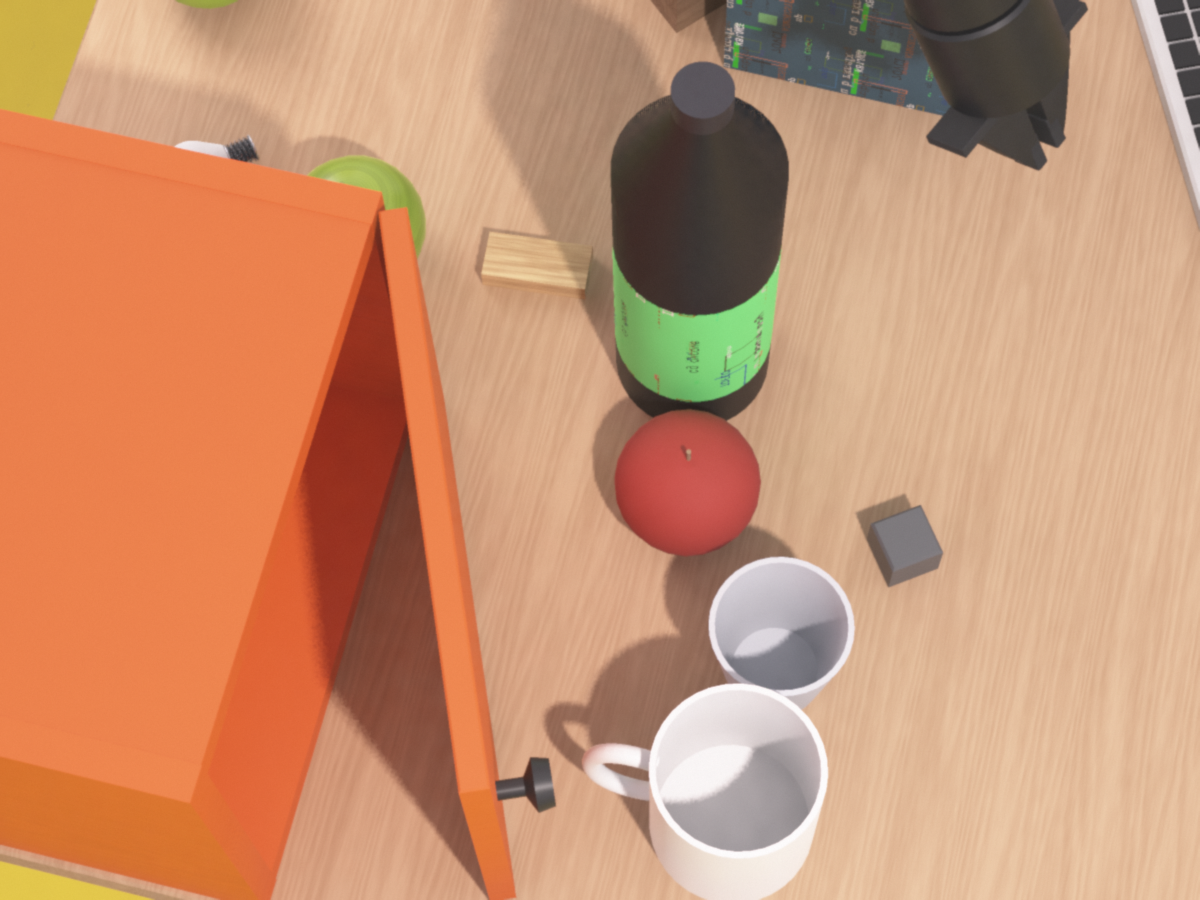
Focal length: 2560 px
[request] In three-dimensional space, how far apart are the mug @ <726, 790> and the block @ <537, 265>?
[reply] approximately 0.33 meters
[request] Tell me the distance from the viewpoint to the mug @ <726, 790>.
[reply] approximately 1.37 meters
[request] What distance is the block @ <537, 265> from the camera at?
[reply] approximately 1.48 meters
